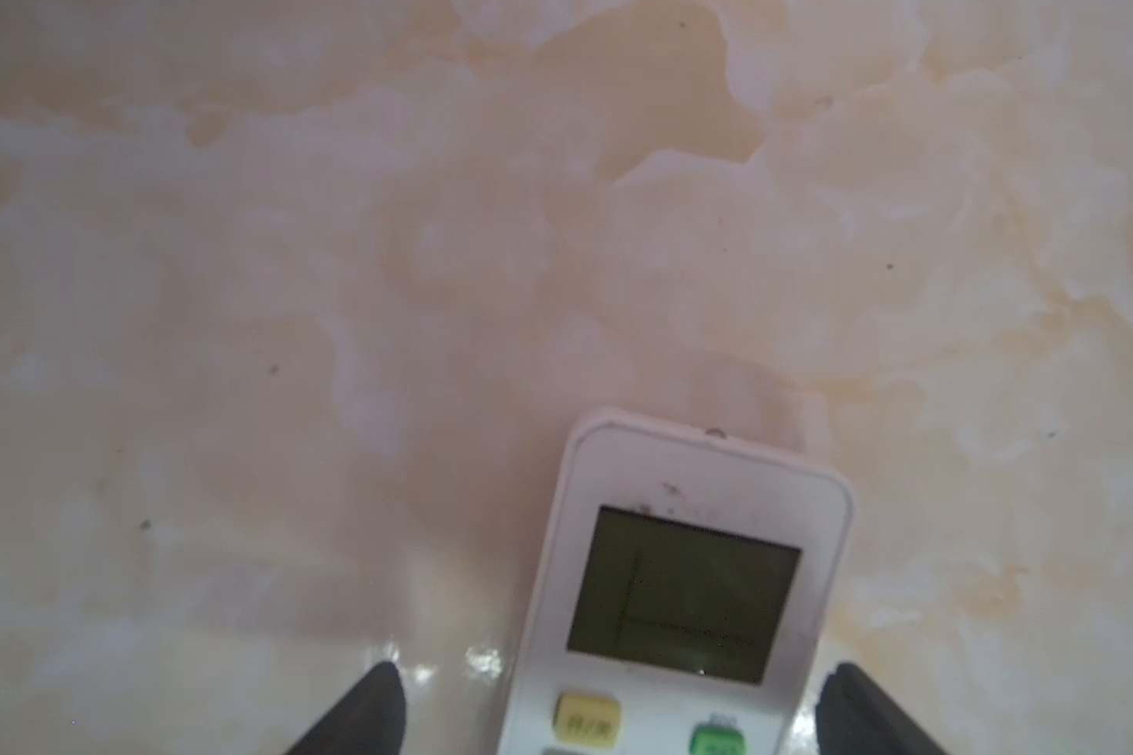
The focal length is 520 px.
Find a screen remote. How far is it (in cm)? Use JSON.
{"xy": [693, 576], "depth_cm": 9.3}
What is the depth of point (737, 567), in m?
0.093
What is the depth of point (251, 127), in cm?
9.0
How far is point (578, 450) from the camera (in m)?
0.086
